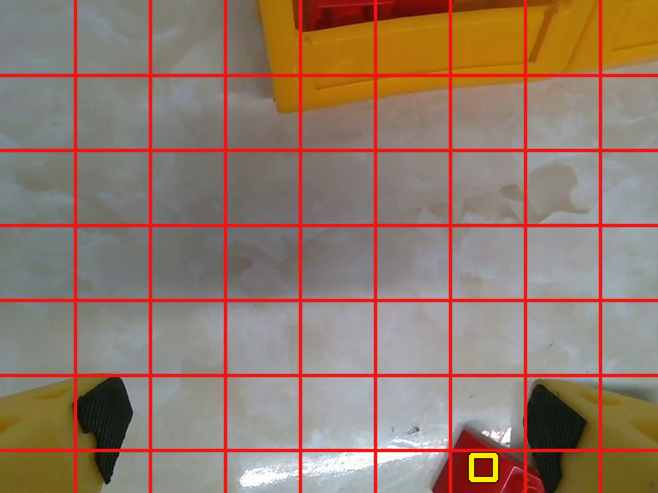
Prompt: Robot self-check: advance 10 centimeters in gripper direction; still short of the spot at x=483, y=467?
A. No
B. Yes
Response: A. No

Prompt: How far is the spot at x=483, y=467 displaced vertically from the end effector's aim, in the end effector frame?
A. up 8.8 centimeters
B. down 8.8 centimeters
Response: B. down 8.8 centimeters

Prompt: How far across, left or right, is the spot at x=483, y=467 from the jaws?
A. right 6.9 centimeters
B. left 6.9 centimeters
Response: A. right 6.9 centimeters

